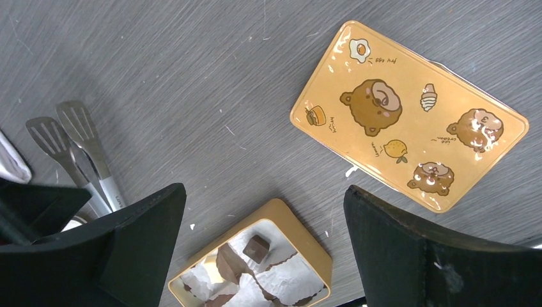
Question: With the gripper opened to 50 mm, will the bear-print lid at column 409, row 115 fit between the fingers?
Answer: No.

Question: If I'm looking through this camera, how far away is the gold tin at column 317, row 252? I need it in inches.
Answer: Depth: 12.7 in.

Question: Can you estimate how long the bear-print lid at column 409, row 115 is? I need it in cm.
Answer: 18.9 cm or so.

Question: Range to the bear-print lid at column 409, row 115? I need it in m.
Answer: Maybe 0.263 m.

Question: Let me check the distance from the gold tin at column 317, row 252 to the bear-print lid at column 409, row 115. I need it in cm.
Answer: It's about 18.0 cm.

